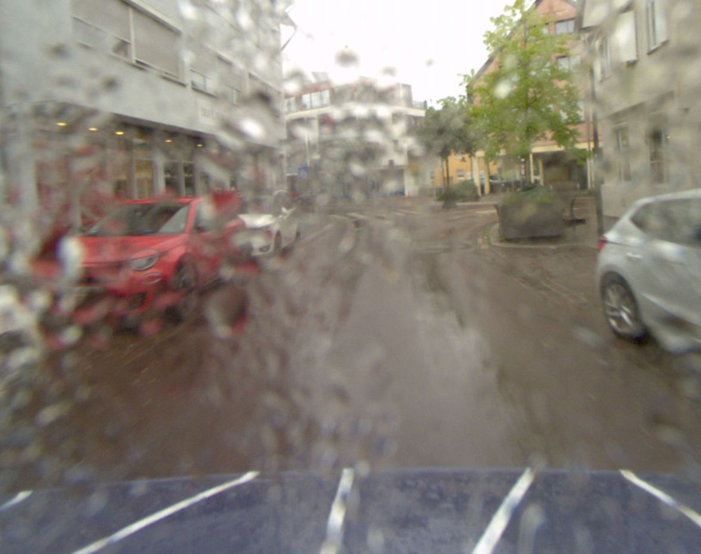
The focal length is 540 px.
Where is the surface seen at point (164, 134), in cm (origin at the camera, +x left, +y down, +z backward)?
(498, -378, -1389)

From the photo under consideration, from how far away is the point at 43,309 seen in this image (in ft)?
19.6

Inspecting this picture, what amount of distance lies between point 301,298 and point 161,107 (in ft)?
22.7

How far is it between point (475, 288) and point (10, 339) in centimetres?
672

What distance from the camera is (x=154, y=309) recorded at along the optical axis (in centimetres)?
615

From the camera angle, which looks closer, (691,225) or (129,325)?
(691,225)

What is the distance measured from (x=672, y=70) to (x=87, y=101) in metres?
13.0

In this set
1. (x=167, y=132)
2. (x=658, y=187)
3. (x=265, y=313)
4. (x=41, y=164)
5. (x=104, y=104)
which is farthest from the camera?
(x=658, y=187)

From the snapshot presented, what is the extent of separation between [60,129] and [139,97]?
69.5 inches

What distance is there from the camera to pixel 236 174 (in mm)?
20244

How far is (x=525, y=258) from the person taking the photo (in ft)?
38.6

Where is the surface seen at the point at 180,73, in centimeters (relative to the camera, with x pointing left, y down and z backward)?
(454, -536, -1362)

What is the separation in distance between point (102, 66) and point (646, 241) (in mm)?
9923

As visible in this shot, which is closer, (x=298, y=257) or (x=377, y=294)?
(x=377, y=294)

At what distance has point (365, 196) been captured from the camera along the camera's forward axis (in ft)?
172

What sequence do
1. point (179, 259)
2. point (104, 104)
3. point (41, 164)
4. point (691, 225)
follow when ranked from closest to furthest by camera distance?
point (691, 225) → point (179, 259) → point (104, 104) → point (41, 164)

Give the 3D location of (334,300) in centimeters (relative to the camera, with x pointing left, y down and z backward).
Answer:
(27, 32, -847)

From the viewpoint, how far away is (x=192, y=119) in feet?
46.2

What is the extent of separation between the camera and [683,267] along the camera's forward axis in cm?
437

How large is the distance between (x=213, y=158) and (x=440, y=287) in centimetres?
1148

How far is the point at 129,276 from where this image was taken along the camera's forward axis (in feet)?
19.8

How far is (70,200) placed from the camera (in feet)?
35.5
